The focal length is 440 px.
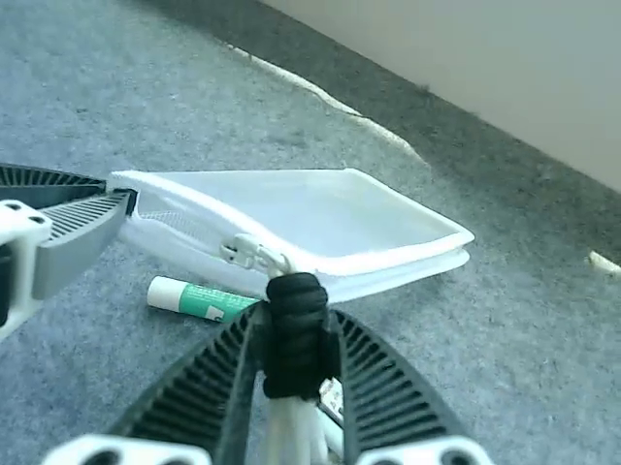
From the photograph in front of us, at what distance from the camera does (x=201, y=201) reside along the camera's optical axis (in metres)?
0.17

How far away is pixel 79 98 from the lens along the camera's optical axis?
40.3cm

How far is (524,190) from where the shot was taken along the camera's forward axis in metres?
0.39

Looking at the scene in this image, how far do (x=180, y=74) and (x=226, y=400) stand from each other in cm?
42.2

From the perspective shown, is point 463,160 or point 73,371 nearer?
point 73,371

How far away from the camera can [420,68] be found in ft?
1.53

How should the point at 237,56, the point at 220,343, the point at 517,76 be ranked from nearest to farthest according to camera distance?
1. the point at 220,343
2. the point at 517,76
3. the point at 237,56

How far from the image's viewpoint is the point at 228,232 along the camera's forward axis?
0.17 meters

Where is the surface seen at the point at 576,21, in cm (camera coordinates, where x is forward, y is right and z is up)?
(35.4, 20.7, 17.2)

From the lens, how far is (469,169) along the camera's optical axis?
0.40 m

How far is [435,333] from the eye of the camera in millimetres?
295

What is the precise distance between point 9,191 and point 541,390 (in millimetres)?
304

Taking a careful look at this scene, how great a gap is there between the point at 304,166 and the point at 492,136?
0.651 feet

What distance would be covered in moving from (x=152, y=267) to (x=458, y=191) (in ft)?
0.84

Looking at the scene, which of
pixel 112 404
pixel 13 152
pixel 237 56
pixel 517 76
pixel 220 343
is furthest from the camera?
pixel 237 56

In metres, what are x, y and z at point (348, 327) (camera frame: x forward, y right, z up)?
(0.118, 0.007, -0.026)

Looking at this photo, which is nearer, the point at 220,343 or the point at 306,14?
the point at 220,343

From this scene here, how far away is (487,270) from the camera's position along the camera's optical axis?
0.33 metres

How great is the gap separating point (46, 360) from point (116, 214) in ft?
0.45

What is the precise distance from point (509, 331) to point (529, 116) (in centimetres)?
22.7

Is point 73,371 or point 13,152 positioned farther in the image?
point 13,152

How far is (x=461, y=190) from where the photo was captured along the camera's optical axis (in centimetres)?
38.5

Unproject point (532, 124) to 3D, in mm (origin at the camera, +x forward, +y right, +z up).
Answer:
(424, 203, 105)
